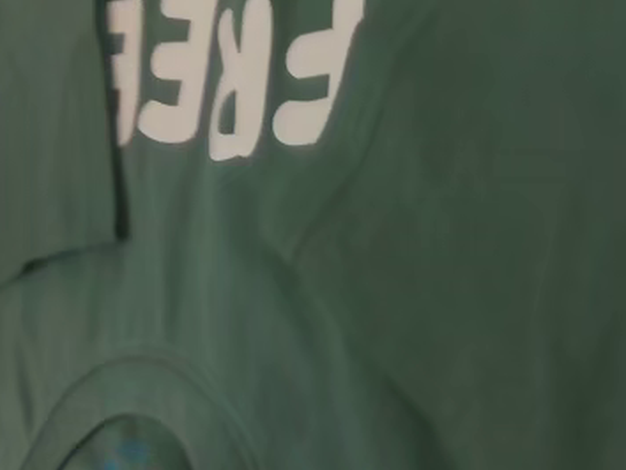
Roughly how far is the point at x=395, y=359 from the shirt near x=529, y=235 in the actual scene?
My estimate is 5.2 cm.
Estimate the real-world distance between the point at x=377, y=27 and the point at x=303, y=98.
Around 3.4 cm, point to point.
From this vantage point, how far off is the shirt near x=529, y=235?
24.6 cm.
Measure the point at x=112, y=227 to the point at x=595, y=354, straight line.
Estimated: 21.5 cm.
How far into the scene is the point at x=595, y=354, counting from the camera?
Close to 22.8 cm.
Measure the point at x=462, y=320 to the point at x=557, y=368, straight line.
The distance is about 3.2 cm.
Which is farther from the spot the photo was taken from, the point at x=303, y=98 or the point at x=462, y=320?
The farther one is the point at x=303, y=98.
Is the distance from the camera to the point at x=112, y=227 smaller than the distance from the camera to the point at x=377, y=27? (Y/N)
N
